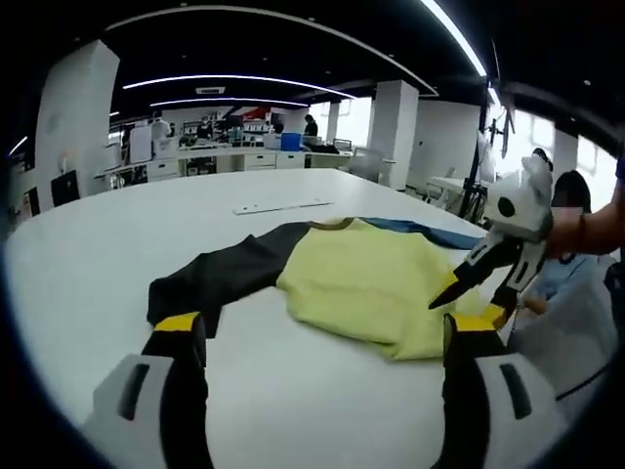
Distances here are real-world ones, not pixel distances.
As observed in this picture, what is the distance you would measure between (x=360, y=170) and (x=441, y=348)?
9.941 ft

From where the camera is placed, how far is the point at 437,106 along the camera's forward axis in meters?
3.981

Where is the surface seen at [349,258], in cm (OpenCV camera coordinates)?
(4.6, 4.9, 34.6)

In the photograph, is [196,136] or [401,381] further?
[196,136]

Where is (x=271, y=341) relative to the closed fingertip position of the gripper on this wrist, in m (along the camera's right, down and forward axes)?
(-0.049, 0.066, 0.064)

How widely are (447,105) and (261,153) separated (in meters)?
4.733

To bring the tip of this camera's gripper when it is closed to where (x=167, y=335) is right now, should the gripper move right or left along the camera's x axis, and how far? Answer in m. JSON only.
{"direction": "left", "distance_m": 0.070}

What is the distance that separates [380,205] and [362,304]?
0.487m

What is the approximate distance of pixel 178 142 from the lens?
1709 millimetres

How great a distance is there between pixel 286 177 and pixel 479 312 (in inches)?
34.98

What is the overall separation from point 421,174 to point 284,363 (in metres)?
5.570

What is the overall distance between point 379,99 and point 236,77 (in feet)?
11.588

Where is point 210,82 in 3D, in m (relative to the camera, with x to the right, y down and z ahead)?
(-3.167, -4.182, 4.108)

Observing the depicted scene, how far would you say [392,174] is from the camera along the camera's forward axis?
172.10 inches

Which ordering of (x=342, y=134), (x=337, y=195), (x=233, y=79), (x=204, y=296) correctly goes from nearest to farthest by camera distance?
(x=204, y=296), (x=337, y=195), (x=233, y=79), (x=342, y=134)

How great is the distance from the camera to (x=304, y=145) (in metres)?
2.826

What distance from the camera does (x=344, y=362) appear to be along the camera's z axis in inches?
6.88

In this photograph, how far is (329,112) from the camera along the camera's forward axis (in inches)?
236.67

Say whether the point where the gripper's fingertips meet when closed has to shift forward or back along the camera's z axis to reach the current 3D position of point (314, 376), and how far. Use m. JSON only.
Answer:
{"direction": "forward", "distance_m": 0.032}

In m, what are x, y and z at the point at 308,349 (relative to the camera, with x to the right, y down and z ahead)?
(-0.014, 0.123, 0.186)

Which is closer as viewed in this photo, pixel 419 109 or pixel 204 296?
pixel 204 296

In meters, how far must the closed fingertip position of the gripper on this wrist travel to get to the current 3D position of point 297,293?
0.137

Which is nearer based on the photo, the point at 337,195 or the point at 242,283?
the point at 242,283

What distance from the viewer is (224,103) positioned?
5.251m

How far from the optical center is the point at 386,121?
4.131 m

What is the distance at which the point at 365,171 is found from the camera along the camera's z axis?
297.2 cm

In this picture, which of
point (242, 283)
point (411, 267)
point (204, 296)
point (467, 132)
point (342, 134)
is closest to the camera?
point (204, 296)
